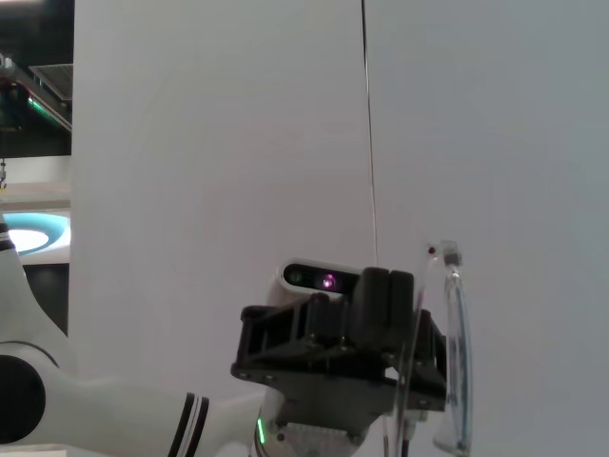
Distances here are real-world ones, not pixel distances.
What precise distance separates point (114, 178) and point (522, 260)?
528 millimetres

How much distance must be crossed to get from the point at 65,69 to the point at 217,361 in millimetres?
2168

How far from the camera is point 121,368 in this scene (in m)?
0.71

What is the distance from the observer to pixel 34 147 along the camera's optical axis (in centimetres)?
280.6

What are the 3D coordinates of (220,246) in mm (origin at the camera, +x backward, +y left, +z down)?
(-730, 115, 21)

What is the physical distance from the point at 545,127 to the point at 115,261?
57.5 centimetres

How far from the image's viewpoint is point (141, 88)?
76.1cm

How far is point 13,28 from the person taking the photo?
2.38 m

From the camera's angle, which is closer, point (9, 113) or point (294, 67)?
point (294, 67)

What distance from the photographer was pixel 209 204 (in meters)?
0.74

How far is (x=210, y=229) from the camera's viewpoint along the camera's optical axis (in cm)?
73.3

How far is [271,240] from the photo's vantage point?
0.73m

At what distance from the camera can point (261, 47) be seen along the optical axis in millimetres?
768

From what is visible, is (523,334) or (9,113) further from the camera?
(9,113)

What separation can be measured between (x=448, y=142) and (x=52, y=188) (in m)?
2.21

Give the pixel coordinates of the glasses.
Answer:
(455, 342)

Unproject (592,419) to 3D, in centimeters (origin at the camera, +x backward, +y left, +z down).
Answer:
(-69.8, -33.8, 22.8)
